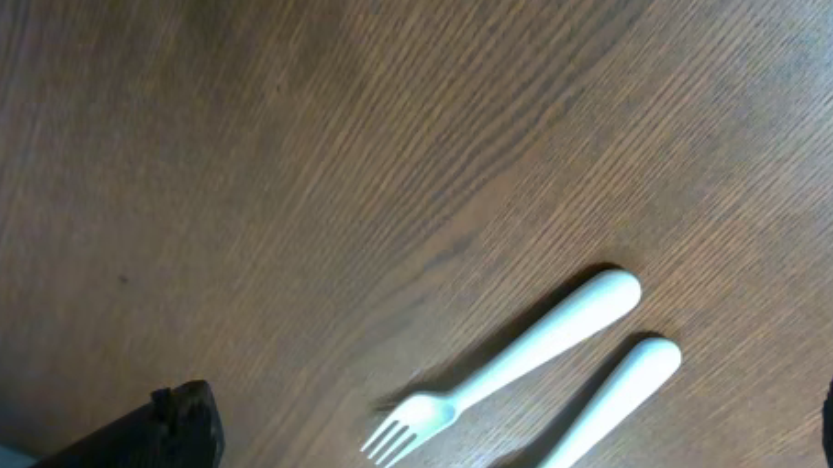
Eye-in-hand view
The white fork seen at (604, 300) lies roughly 15.7 centimetres from the fingertips.
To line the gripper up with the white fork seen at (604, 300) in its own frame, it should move 4.0 centimetres right and 7.0 centimetres down.
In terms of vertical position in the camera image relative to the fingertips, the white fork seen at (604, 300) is further up.
